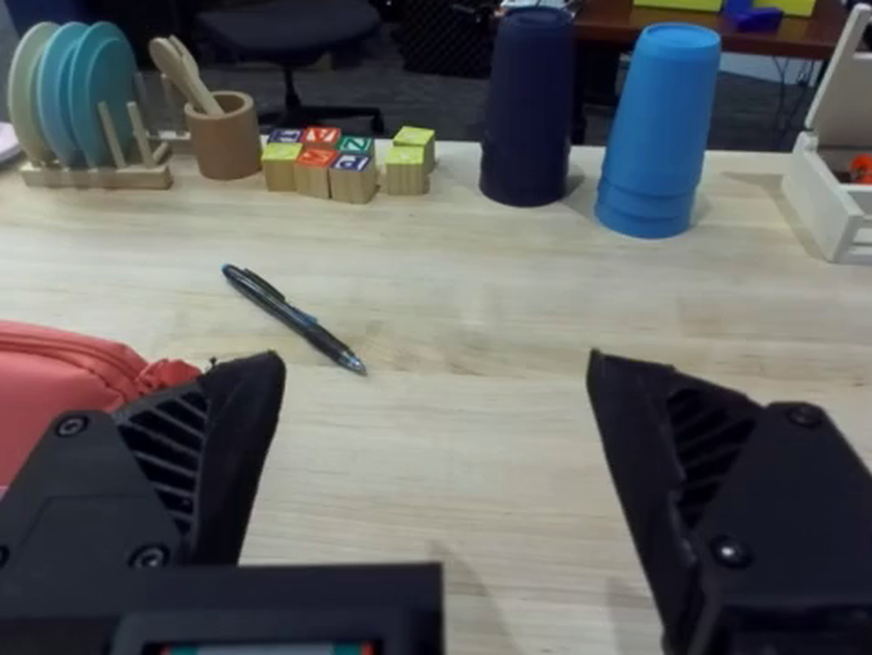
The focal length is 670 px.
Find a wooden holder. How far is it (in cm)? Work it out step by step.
Pixel: (227, 136)
Edge pixels: (192, 144), (259, 127)
Apparent span = sqrt((259 - 192)**2 + (144 - 127)**2) = 69 px
Actual span ~ 5.8 cm
Depth = focal length * actual span / apparent span = 670 * 5.8 / 69 = 56.3 cm
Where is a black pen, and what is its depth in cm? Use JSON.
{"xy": [244, 279], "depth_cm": 45.9}
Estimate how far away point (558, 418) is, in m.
0.375
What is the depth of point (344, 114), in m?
2.616
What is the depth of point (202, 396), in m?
0.157
